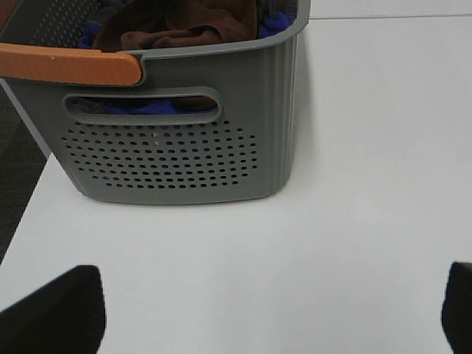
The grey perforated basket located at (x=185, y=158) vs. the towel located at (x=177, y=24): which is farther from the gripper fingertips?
the towel
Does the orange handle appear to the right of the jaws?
no
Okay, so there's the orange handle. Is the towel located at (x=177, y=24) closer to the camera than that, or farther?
farther
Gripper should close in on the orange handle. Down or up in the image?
up
